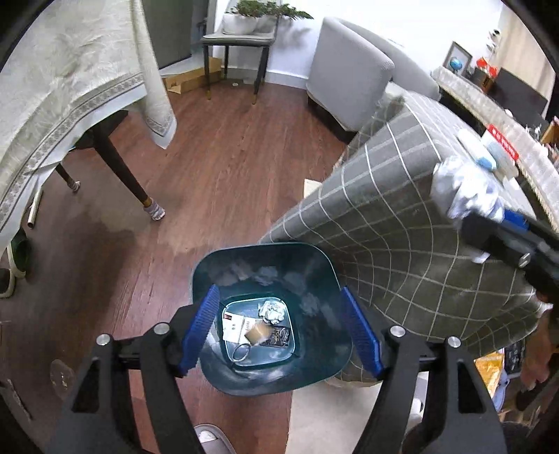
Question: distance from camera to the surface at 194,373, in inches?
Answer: Estimated at 17.4 inches.

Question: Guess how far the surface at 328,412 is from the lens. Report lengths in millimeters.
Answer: Somewhere near 419 millimeters.

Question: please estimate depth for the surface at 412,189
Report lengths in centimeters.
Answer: Depth: 19.6 centimeters.

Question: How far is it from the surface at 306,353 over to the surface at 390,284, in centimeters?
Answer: Around 30.4 centimeters.

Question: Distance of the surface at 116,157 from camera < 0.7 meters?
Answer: Yep.

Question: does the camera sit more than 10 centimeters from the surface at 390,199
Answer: Yep.

